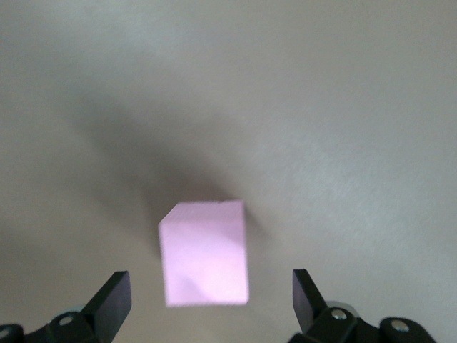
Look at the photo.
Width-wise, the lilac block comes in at 6 centimetres.
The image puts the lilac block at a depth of 20 centimetres.
